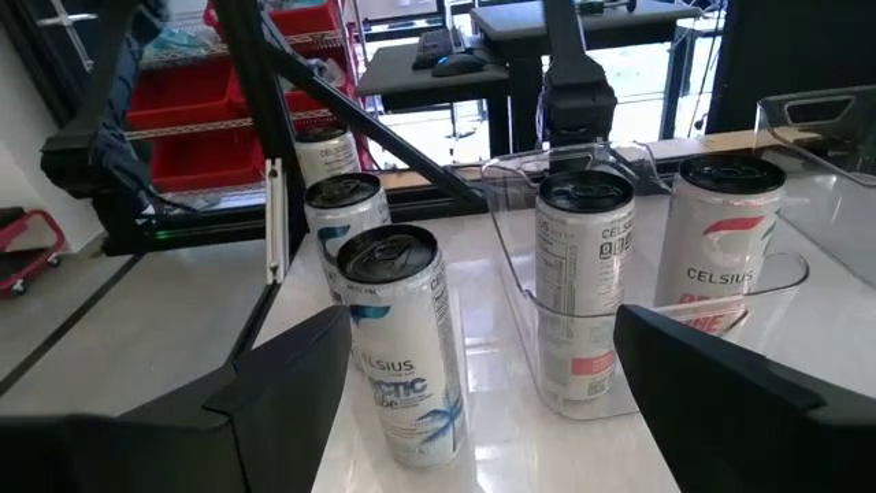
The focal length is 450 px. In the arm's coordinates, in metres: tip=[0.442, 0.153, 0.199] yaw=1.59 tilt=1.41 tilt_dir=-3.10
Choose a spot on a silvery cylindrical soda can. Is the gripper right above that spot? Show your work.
Silvery cylindrical soda can: pixel (390, 264)
Spot straight below the gripper: below the picture
Offset right in the picture ~ -0.045 m
Offset up in the picture ~ 0.111 m
Picture right, in the arm's axes = (cos(yaw), sin(yaw)) = (cos(1.59), sin(1.59)) = (-0.019, 1.000)
Picture up, in the arm's axes = (-sin(yaw), cos(yaw)) = (-1.000, -0.019)
Move = offset right * picture right + offset up * picture up = -0.045 * (-0.019, 1.000) + 0.111 * (-1.000, -0.019) = (-0.110, -0.047) m
New position = tip + move = (0.442, 0.153) + (-0.110, -0.047) = (0.332, 0.106) m
Distance to move = sqrt((-0.110)**2 + (-0.047)**2) = 0.120 m
Lined up (within 0.02 m)? 0.120 >= 0.02, so no
